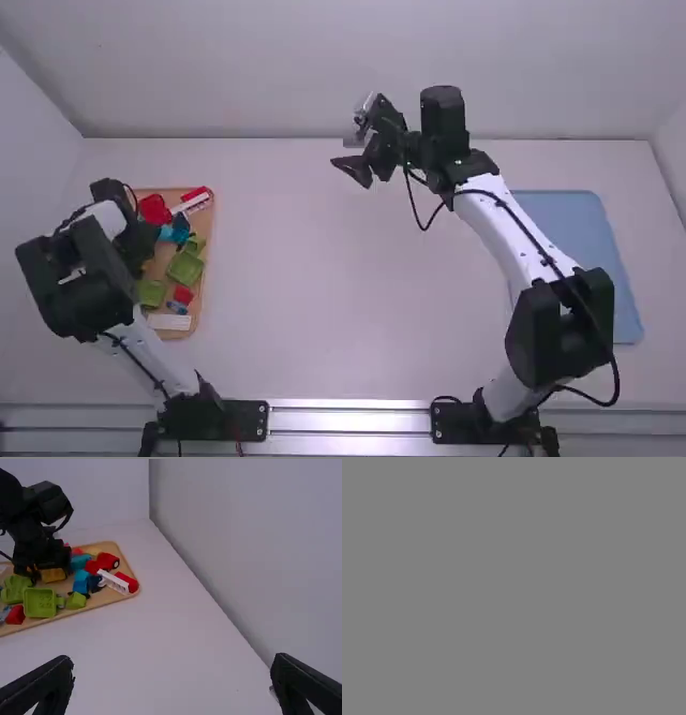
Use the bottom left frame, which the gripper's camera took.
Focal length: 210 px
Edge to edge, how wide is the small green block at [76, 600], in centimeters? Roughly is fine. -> 4
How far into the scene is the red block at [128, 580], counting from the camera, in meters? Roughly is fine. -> 0.54
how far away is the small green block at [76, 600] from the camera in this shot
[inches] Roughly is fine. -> 19
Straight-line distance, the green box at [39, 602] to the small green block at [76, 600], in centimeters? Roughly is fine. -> 8
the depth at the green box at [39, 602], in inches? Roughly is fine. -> 19
